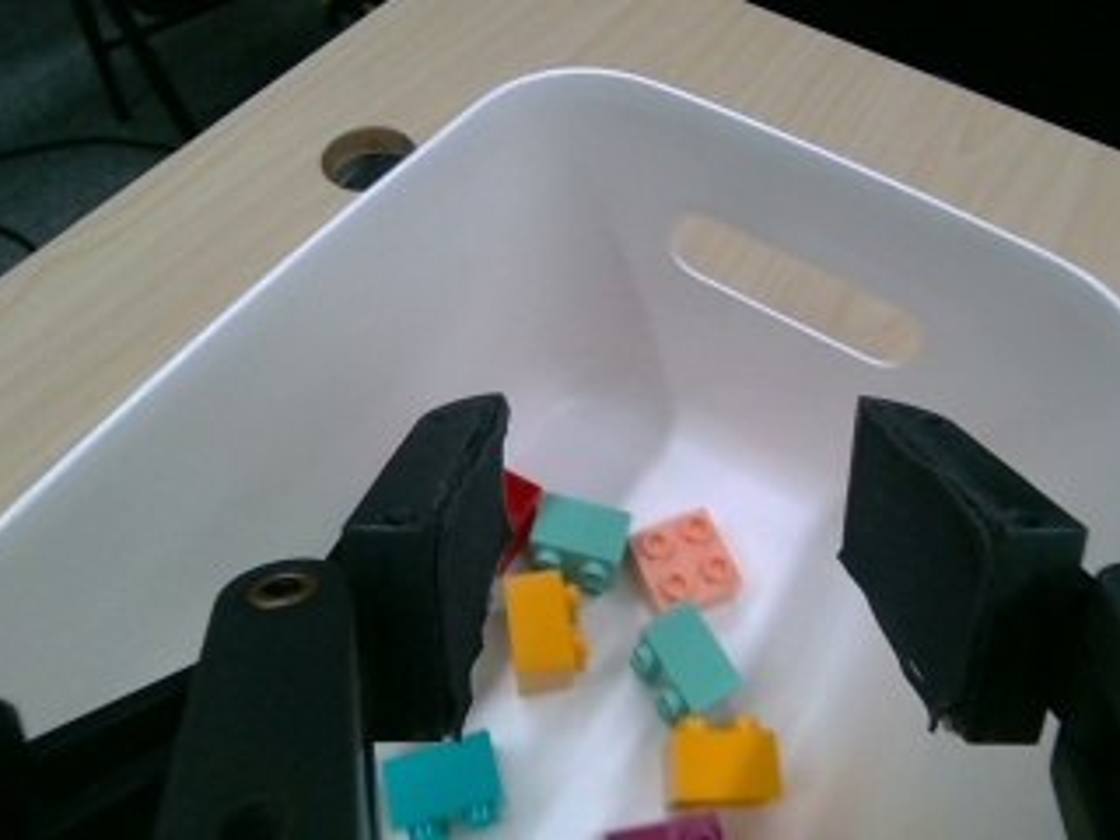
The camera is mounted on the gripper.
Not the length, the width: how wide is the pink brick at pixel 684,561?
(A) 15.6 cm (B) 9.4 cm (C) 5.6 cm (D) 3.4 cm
(D) 3.4 cm
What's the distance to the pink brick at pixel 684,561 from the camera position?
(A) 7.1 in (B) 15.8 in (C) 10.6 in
(C) 10.6 in
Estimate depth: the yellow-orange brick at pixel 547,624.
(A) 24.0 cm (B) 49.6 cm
(A) 24.0 cm
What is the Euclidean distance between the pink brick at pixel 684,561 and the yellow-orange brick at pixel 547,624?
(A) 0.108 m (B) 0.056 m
(B) 0.056 m
